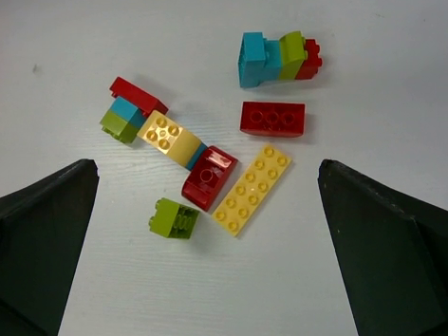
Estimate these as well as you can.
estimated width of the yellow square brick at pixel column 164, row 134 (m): 0.030
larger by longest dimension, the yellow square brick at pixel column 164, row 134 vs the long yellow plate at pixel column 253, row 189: long yellow plate
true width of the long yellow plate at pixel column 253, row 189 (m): 0.031
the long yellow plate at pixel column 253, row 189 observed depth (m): 0.368
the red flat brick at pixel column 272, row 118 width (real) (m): 0.034
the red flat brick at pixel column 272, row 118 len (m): 0.063
